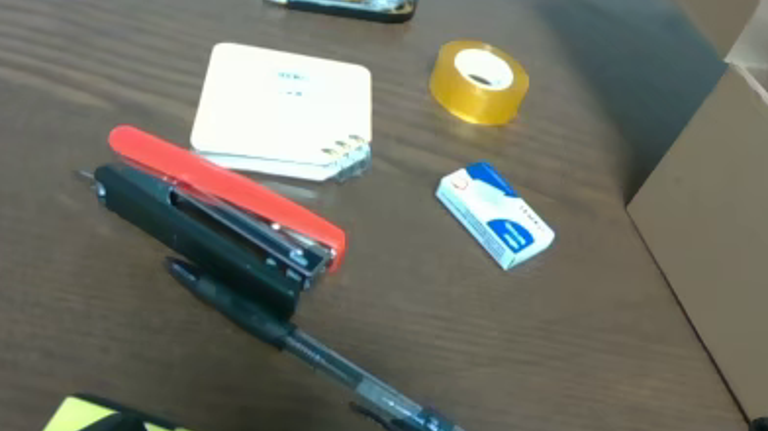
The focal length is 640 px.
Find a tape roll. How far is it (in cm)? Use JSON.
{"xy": [480, 81], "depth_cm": 36.2}
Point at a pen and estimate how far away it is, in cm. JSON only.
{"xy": [410, 420], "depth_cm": 22.8}
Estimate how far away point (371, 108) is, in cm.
34.3
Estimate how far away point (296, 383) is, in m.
0.23
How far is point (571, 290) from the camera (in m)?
0.30
